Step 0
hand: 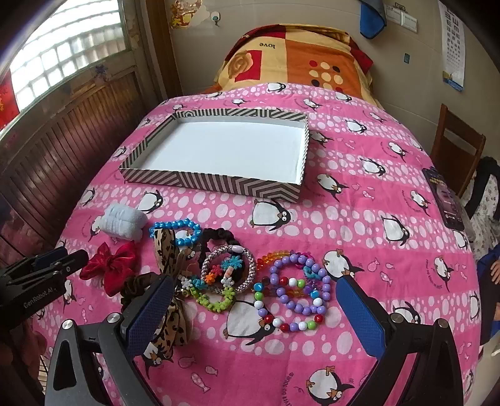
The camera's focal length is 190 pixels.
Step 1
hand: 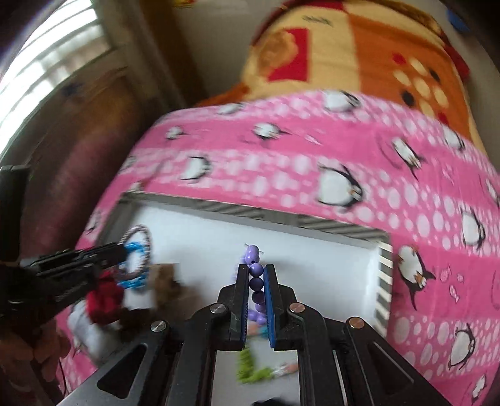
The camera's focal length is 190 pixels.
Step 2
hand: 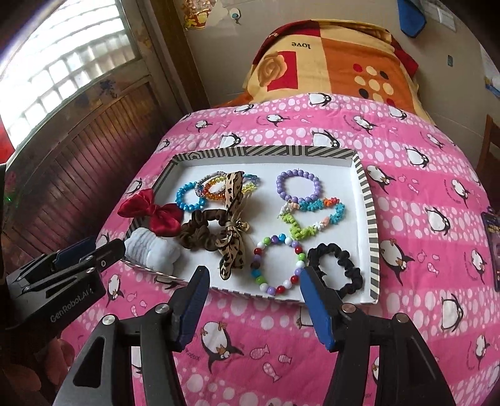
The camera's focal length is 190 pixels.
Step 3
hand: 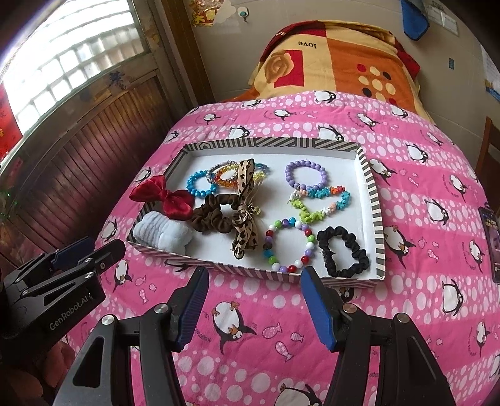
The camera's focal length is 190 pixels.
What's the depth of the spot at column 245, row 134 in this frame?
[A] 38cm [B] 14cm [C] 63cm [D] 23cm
[A]

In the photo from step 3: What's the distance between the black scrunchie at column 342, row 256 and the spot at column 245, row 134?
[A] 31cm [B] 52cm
[A]

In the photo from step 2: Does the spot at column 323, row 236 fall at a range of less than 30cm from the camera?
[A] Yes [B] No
[A]

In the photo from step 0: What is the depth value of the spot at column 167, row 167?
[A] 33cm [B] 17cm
[A]

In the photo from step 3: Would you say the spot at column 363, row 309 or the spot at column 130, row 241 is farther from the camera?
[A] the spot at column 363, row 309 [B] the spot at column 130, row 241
[B]

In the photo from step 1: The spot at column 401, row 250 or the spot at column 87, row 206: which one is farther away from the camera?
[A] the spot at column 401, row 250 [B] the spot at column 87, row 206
[B]

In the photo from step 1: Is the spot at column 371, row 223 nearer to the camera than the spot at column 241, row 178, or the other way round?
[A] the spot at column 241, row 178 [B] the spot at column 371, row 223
[B]

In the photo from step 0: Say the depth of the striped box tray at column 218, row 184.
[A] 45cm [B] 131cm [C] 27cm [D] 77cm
[C]

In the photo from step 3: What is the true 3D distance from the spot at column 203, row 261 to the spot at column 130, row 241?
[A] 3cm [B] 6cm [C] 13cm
[C]

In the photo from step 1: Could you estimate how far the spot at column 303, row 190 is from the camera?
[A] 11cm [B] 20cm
[B]

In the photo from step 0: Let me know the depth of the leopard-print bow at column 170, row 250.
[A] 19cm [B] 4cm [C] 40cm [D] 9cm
[A]

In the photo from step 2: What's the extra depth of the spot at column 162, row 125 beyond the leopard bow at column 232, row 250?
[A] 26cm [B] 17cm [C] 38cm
[C]

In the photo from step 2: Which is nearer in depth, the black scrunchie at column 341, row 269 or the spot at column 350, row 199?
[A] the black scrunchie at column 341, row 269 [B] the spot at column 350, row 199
[A]

